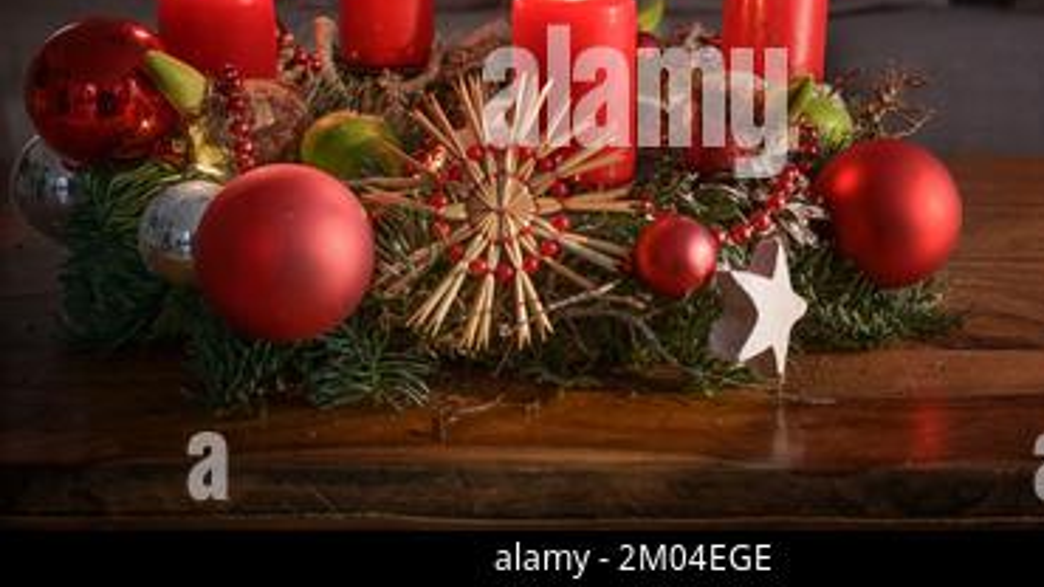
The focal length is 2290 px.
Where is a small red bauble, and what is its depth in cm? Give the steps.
Pixel: (283, 252)
Edge pixels: (198, 275), (371, 230)
Size in pixels = √((371 − 198)² + (275 − 230)²) = 179 px
True size ≈ 7.0 cm
Distance = focal length × true size ÷ size in pixels = 2290 × 7.0 ÷ 179 = 89.6 cm
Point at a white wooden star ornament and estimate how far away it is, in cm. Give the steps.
Pixel: (757, 309)
Edge pixels: (743, 362), (774, 241)
Size in pixels = √((774 − 743)² + (362 − 241)²) = 125 px
True size ≈ 5.2 cm
Distance = focal length × true size ÷ size in pixels = 2290 × 5.2 ÷ 125 = 95.3 cm
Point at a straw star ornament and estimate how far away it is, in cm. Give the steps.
Pixel: (498, 221)
Edge pixels: (483, 348), (517, 80)
Size in pixels = √((517 − 483)² + (348 − 80)²) = 270 px
True size ≈ 11.2 cm
Distance = focal length × true size ÷ size in pixels = 2290 × 11.2 ÷ 270 = 95.0 cm
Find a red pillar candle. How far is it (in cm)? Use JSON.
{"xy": [585, 32], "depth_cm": 98.4}
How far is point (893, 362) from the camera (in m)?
0.991
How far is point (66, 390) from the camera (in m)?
0.950
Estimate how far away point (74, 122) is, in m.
1.003
